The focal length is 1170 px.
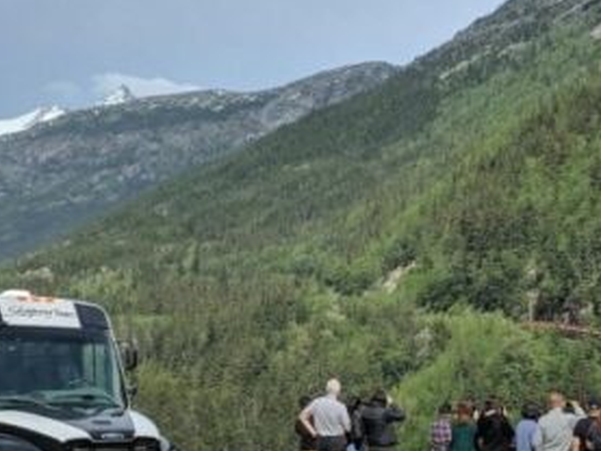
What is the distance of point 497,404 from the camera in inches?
697

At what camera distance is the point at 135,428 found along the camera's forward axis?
45.5 feet

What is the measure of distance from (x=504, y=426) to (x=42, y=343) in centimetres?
720

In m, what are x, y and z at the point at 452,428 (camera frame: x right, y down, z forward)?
(2.45, 3.26, 18.67)

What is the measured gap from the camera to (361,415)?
19.3 m

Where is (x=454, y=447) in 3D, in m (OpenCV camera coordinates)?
(2.47, 3.55, 18.53)

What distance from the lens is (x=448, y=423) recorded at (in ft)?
63.4

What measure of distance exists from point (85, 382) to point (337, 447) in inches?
203

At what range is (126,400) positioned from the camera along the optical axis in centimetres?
1511

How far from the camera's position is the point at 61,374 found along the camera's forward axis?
14.6 meters

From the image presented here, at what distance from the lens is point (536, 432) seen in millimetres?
16951

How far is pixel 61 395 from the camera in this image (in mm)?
14352

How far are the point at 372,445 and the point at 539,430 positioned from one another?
11.2 ft

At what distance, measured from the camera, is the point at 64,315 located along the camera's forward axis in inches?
596

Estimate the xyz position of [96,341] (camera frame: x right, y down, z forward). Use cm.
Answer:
(-261, 149, 1524)
